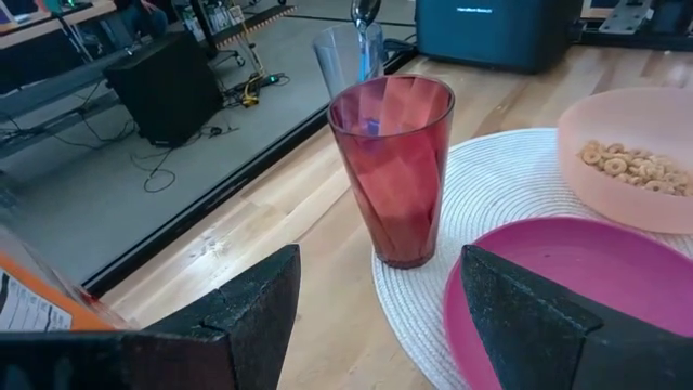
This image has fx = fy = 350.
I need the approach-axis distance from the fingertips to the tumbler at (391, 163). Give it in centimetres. 13.2 centimetres.
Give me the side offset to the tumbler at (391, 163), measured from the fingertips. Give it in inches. 0.7 inches right.
